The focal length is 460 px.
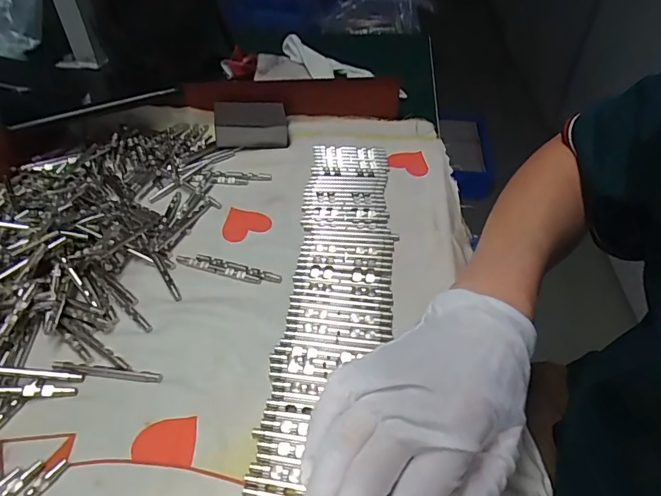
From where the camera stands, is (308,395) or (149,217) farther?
(149,217)

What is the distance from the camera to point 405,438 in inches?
7.57

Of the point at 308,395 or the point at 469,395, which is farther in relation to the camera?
the point at 308,395

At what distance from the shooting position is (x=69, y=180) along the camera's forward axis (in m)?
0.392

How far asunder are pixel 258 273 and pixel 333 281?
55mm

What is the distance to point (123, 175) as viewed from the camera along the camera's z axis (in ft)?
1.349

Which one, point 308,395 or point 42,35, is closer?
point 308,395

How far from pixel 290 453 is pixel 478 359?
108 millimetres

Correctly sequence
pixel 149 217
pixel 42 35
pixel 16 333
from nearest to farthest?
pixel 16 333 → pixel 149 217 → pixel 42 35

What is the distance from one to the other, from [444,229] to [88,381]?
10.60 inches

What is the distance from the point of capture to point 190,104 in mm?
458

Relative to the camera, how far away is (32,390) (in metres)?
0.263

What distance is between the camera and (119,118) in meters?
0.461

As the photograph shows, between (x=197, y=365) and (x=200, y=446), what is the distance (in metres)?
0.052

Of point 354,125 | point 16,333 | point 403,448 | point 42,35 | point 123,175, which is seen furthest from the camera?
point 42,35

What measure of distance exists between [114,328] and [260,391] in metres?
0.112

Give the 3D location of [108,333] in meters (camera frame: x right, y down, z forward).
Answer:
(-0.145, 0.056, 0.300)

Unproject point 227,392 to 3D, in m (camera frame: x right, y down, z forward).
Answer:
(-0.060, 0.085, 0.269)

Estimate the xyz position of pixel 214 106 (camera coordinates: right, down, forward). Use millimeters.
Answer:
(-115, -141, 456)

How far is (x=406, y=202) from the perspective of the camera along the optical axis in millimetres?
388

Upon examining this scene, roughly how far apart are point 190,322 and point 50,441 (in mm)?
98

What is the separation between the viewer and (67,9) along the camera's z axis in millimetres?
528

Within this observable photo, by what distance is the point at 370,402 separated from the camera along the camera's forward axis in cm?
21.0
